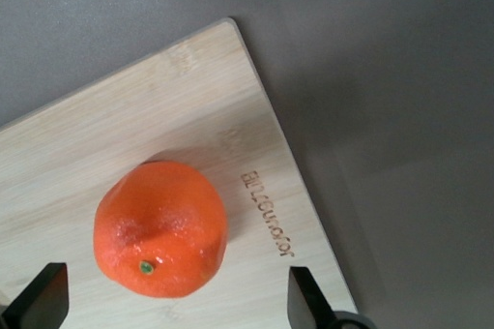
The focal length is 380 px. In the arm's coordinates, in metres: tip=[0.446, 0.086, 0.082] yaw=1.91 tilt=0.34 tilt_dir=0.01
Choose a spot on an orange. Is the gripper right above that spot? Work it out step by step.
Orange: pixel (160, 228)
Going straight down, the gripper lands at: (185, 256)
Gap right in the picture ≈ -0.012 m
Gap up in the picture ≈ 0.015 m
Picture right, in the arm's axes = (cos(yaw), sin(yaw)) = (cos(1.91), sin(1.91)) = (-0.333, 0.943)
Picture up, in the arm's axes = (-sin(yaw), cos(yaw)) = (-0.943, -0.333)
Move = gap right · picture right + gap up · picture up = -0.012 · (-0.333, 0.943) + 0.015 · (-0.943, -0.333) = (-0.010, -0.016) m
Target = tip + move = (0.446, 0.086) + (-0.010, -0.016) = (0.436, 0.070) m
Distance to move = √((-0.010)² + (-0.016)²) = 0.019 m
Lined up (within 0.02 m)? 0.019 < 0.02, so yes
